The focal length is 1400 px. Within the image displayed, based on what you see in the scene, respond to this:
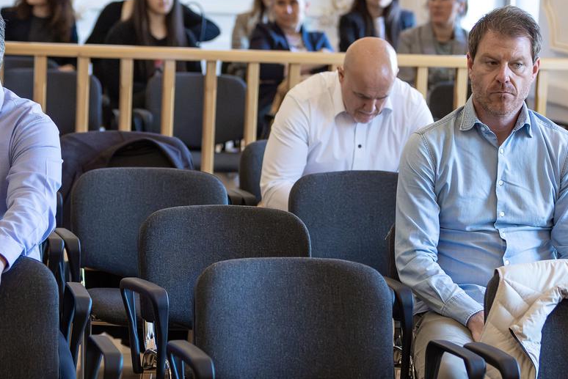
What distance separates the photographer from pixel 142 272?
3630 millimetres

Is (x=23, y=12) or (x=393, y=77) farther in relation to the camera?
(x=23, y=12)

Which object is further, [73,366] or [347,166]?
[347,166]

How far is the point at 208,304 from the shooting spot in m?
3.00

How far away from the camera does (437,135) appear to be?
3.56 m

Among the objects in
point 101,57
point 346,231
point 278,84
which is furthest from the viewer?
point 278,84

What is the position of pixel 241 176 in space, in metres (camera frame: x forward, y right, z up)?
(5.12, -0.16, 0.05)

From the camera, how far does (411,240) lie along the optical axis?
3.49 metres

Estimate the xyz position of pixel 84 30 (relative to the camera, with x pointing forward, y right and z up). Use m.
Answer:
(9.49, -1.35, 1.07)

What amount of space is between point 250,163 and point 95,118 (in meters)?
1.57

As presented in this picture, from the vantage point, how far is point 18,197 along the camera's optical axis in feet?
10.2

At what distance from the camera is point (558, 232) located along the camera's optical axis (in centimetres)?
358

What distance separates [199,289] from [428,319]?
70 centimetres

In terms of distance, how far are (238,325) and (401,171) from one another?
2.41ft

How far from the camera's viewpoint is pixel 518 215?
3.54 meters

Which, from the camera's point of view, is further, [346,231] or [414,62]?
[414,62]

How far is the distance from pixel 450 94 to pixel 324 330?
3438mm

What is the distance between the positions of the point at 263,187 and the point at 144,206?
1.81ft

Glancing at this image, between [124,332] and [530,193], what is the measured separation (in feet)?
4.86

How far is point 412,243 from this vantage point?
3484mm

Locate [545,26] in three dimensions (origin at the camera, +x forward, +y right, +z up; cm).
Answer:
(794, 146, 91)

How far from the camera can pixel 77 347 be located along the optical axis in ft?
12.4

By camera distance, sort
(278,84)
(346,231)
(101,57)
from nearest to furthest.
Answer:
(346,231), (101,57), (278,84)
